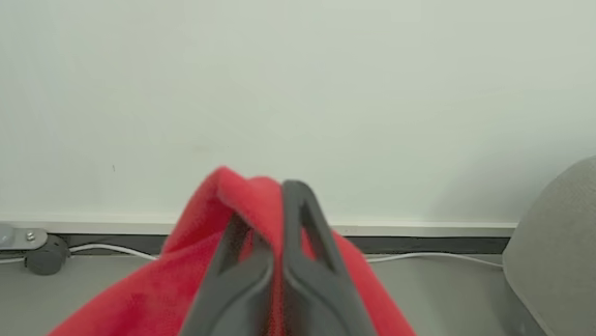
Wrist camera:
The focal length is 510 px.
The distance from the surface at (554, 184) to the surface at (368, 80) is 27.3 cm.
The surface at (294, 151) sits 71.4 cm from the camera.
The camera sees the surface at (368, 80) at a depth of 67.4 cm.
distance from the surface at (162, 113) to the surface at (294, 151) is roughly 19.0 cm
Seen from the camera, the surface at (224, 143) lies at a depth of 68.1 cm.
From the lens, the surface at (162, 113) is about 63.5 cm away.
